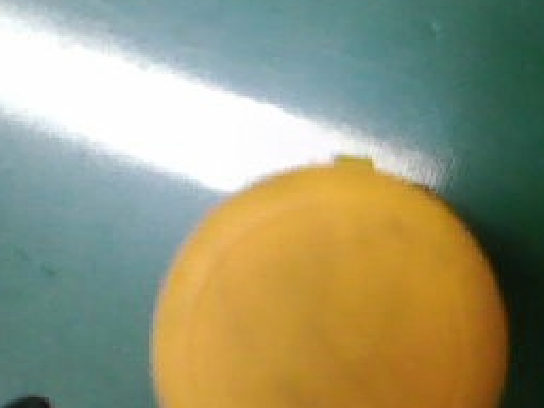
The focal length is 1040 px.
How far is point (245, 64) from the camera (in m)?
0.186
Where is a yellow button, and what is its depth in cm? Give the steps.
Location: (332, 343)
Opposite edges: (162, 407), (497, 295)
Size in the image = √((497 − 162)² + (407 − 295)²) = 353 px
Actual size ≈ 4.5 cm
Distance = focal length × actual size ÷ size in the image = 1040 × 4.5 ÷ 353 = 13.3 cm
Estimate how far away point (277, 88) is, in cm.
18.5
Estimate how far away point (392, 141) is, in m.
0.185
